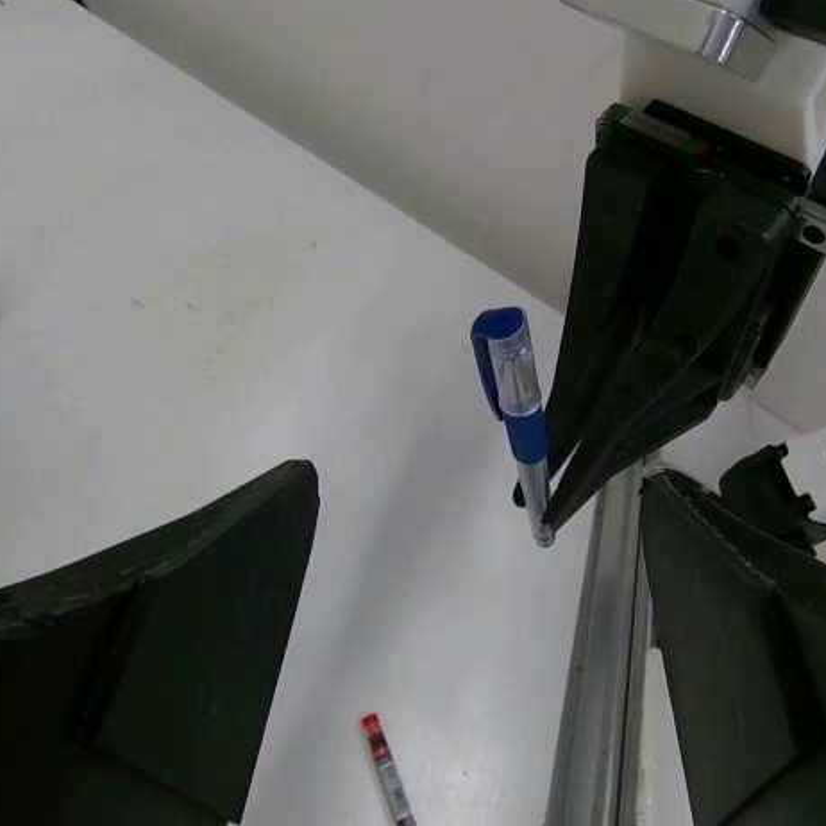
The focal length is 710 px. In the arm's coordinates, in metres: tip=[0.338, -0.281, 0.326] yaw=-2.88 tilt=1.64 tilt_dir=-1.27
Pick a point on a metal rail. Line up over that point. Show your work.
Metal rail: at (596, 685)
Spot straight below the gripper: (191, 816)
Gap right in the image ≈ 0.255 m
Gap up in the image ≈ 0.119 m
Image right, in the arm's axes = (cos(yaw), sin(yaw)) = (cos(-2.88), sin(-2.88)) = (-0.966, -0.259)
Image up, in the arm's axes = (-sin(yaw), cos(yaw)) = (0.259, -0.966)
Move = gap right · image right + gap up · image up = 0.255 · (-0.966, -0.259) + 0.119 · (0.259, -0.966) = (-0.216, -0.181) m
Target = tip + move = (0.338, -0.281) + (-0.216, -0.181) = (0.122, -0.462) m
Length of the move = √((-0.216)² + (-0.181)²) = 0.282 m
Lined up already (within 0.02 m)? 0.282 ≥ 0.02, so no
